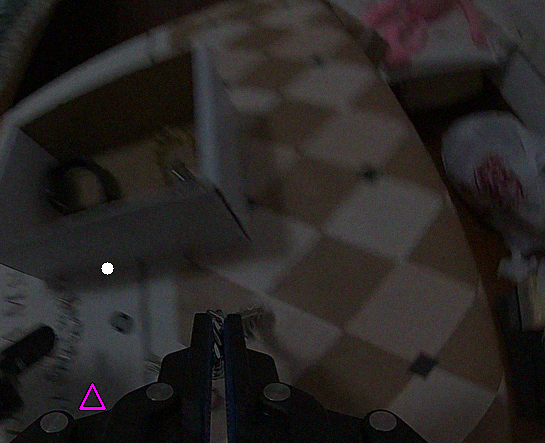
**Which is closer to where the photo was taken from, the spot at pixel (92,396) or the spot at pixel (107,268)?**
spot at pixel (92,396)

